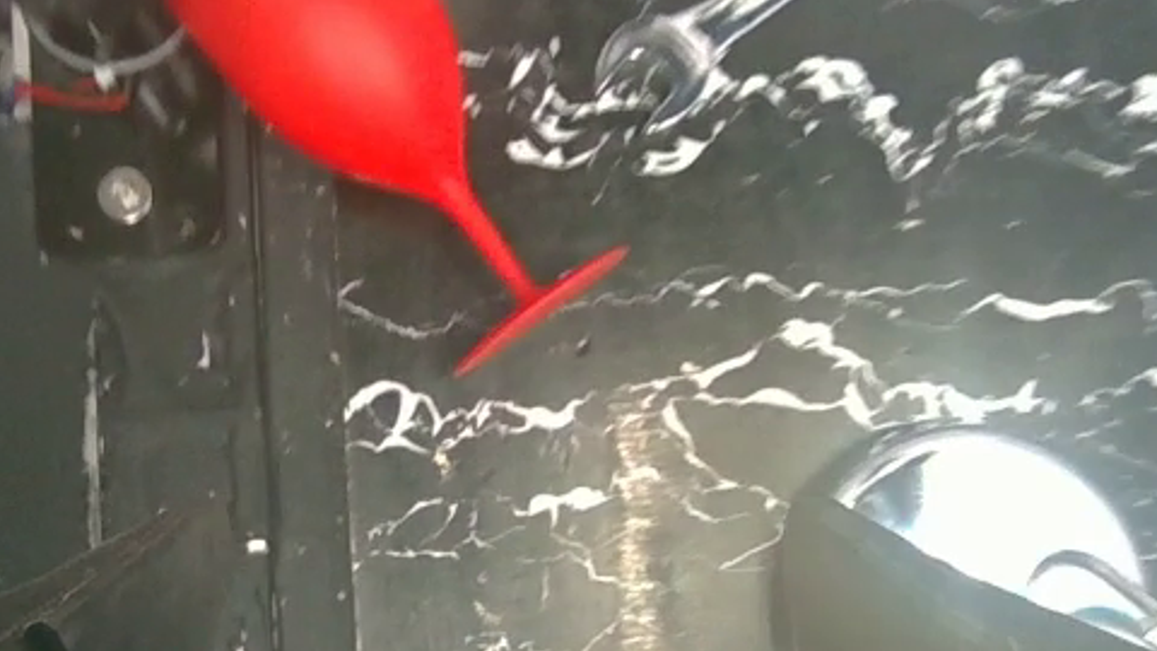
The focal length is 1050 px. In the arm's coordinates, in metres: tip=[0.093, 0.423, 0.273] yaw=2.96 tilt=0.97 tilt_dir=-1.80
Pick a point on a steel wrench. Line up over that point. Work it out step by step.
Steel wrench: pixel (661, 56)
Going straight down, the gripper lands at: (440, 499)
Gap right in the picture ~ 0.087 m
Gap up in the picture ~ 0.175 m
Picture right, in the arm's axes = (cos(yaw), sin(yaw)) = (cos(2.96), sin(2.96)) = (-0.984, 0.181)
Picture up, in the arm's axes = (-sin(yaw), cos(yaw)) = (-0.181, -0.984)
Move = gap right * picture right + gap up * picture up = 0.087 * (-0.984, 0.181) + 0.175 * (-0.181, -0.984) = (-0.117, -0.156) m
New position = tip + move = (0.093, 0.423) + (-0.117, -0.156) = (-0.024, 0.267) m
Distance to move = sqrt((-0.117)**2 + (-0.156)**2) = 0.195 m
Lined up to begin with (within 0.02 m)? 0.195 >= 0.02, so no
